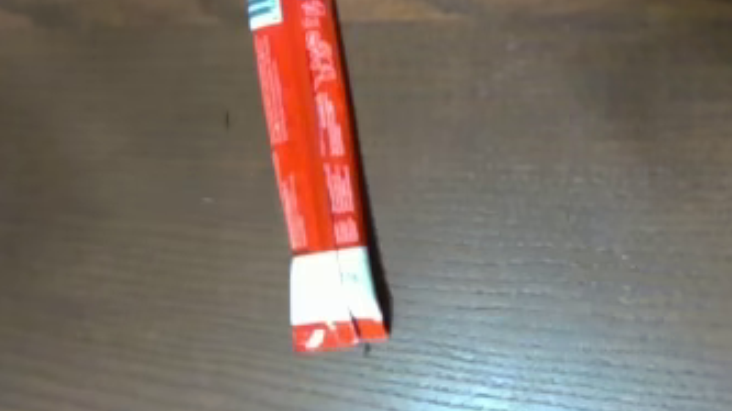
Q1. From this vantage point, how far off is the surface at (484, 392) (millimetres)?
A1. That's 239 millimetres.

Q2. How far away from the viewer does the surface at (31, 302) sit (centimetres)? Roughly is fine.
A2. Roughly 32 centimetres from the viewpoint.

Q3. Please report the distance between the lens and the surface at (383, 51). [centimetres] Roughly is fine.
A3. Depth: 26 centimetres.

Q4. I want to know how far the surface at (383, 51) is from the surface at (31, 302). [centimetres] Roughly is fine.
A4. The distance is about 18 centimetres.

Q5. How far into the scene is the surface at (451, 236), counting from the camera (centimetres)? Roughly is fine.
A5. It's 24 centimetres away.

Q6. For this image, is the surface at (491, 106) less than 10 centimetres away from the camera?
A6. no

